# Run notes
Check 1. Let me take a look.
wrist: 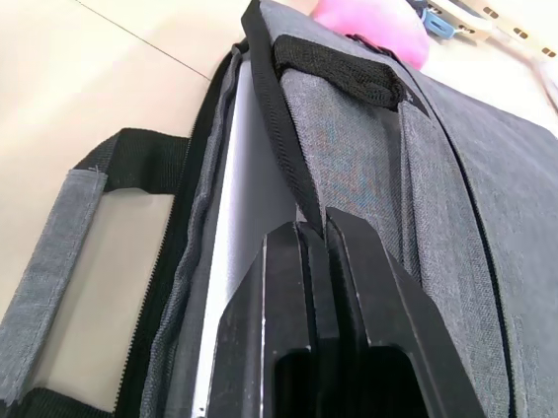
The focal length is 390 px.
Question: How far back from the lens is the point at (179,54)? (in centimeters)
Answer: I'd say 28.0 cm.

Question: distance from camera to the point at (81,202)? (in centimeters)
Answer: It's about 19.2 cm away.

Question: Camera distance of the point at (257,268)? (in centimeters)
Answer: Roughly 7.0 cm from the viewpoint.

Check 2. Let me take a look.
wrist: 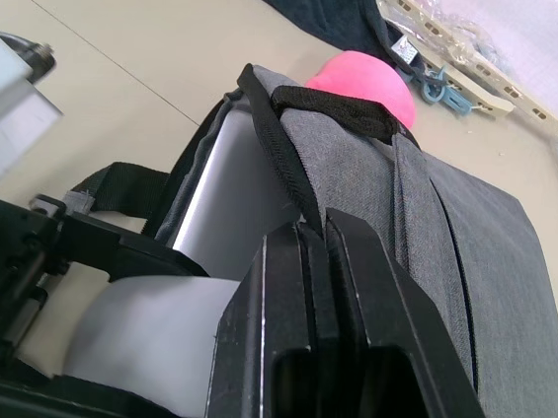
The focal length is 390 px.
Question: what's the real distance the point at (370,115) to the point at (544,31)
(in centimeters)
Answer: It's about 69.2 cm.

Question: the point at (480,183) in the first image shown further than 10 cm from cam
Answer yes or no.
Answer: yes

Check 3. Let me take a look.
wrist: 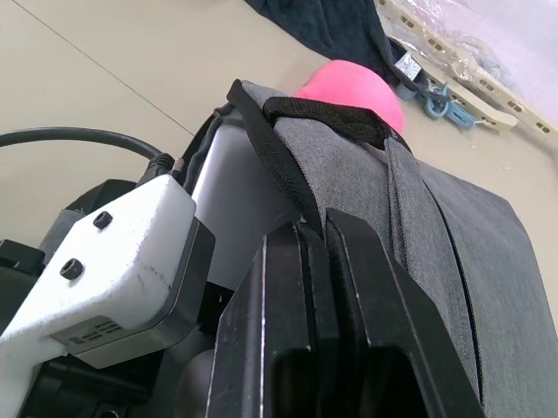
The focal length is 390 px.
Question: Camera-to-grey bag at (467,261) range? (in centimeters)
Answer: 12.9 cm from the camera.

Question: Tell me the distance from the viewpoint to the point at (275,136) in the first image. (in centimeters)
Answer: Depth: 11.4 cm.

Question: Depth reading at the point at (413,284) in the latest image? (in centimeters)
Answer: Estimated at 6.7 cm.

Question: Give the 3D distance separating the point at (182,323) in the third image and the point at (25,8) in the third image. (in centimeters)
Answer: Roughly 35.5 cm.

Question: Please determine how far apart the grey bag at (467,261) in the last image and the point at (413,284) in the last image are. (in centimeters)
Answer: approx 7.3 cm

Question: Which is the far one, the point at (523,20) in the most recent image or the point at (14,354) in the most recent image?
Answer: It's the point at (523,20) in the most recent image.

